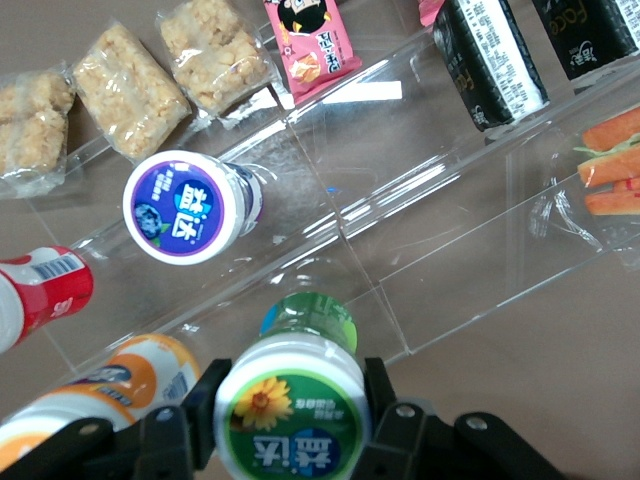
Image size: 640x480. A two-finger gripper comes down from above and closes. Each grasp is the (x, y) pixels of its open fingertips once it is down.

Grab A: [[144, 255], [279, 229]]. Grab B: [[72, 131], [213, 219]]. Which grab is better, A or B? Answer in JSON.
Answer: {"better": "A", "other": "finger_hits_object"}

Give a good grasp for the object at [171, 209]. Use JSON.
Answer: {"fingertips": [[190, 134], [212, 272]]}

